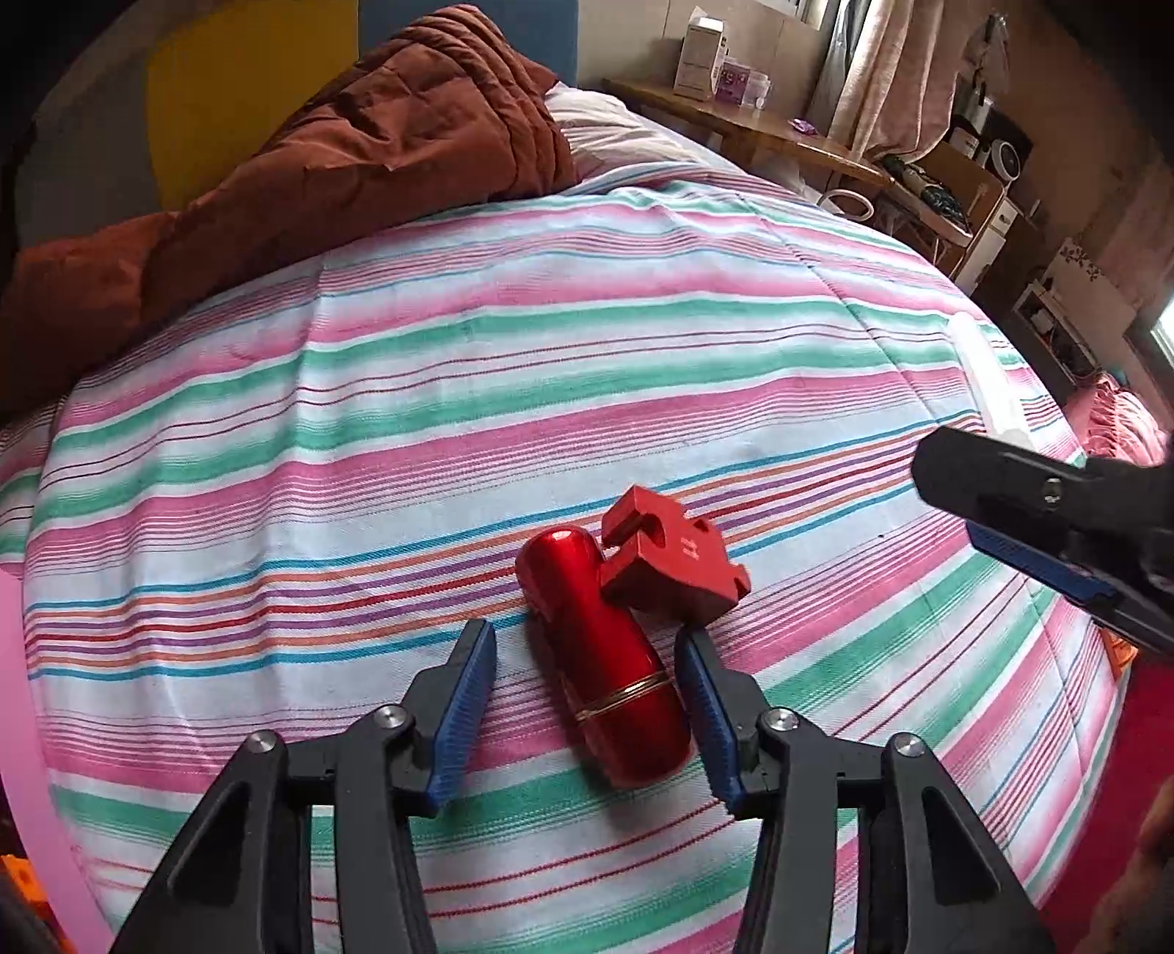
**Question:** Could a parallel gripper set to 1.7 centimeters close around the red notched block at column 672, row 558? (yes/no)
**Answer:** no

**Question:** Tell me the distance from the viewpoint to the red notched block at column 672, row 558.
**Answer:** 10.8 centimeters

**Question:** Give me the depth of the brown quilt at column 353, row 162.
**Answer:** 18.3 centimeters

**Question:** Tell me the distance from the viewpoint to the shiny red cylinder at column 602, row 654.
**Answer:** 10.3 centimeters

